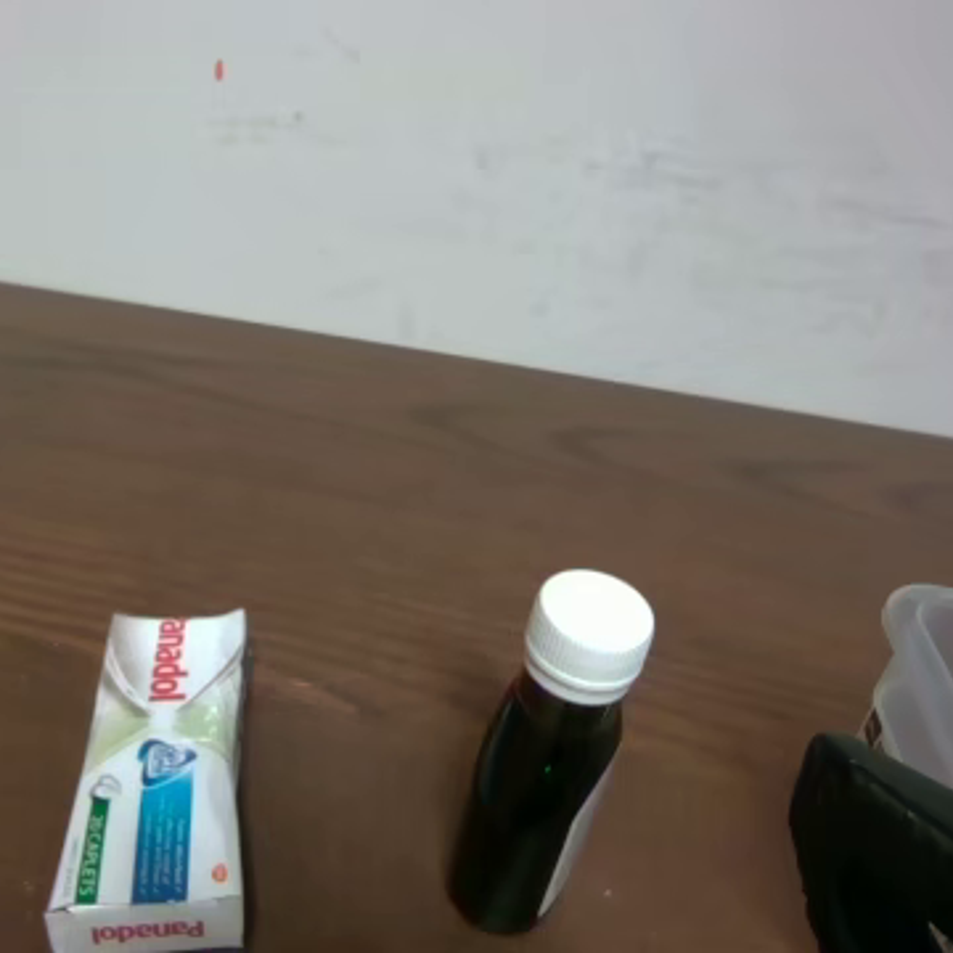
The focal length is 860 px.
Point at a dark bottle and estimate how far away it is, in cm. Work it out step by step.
Location: (551, 742)
Edge pixels: (487, 730), (606, 775)
Apparent size = √((606 - 487)² + (775 - 730)²) = 127 px
Physical size ≈ 3.3 cm
Depth = focal length · physical size / apparent size = 860 · 3.3 / 127 = 22.3 cm
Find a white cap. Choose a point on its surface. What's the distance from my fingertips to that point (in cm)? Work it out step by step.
Where the fingertips would meet: at (358, 783), depth ≈ 9.5 cm
White cap: at (591, 618), depth ≈ 21.3 cm
Forward = object depth - fingertip depth = 21.3 - 9.5 = 11.8 cm
Right of the fingertips ≈ 5.7 cm
Down from the fingertips ≈ 0.1 cm
Total distance = √(forward² + right² + down²) = √(11.8² + 5.7² + 0.1²) = 13.1 cm
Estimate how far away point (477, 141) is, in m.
0.56
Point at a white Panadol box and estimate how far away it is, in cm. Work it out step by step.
Location: (152, 859)
Edge pixels: (81, 780), (238, 781)
Apparent size = √((238 - 81)² + (781 - 780)²) = 157 px
Physical size ≈ 4.6 cm
Depth = focal length · physical size / apparent size = 860 · 4.6 / 157 = 25.2 cm
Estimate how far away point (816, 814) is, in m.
0.09
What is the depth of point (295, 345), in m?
0.62
